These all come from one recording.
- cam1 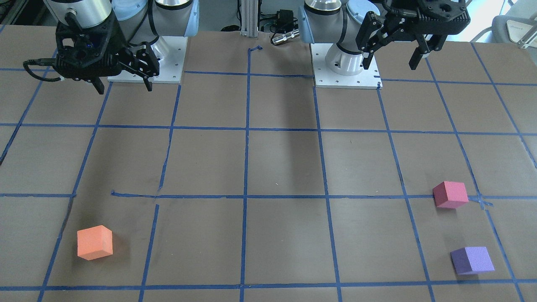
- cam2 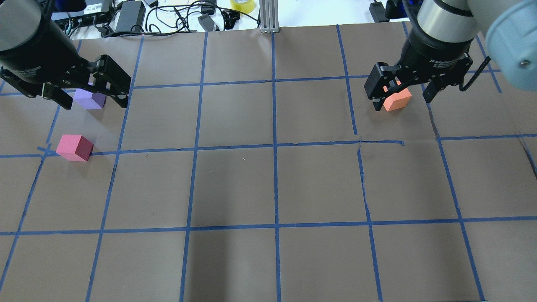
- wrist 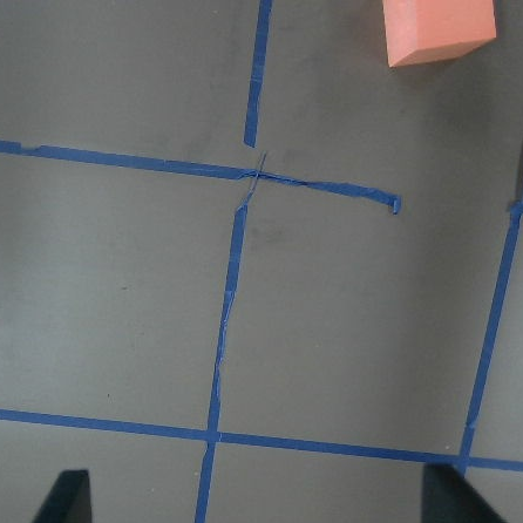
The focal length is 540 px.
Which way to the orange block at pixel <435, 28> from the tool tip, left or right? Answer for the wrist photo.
Right.

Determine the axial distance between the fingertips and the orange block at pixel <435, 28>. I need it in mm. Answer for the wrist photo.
Roughly 252 millimetres.

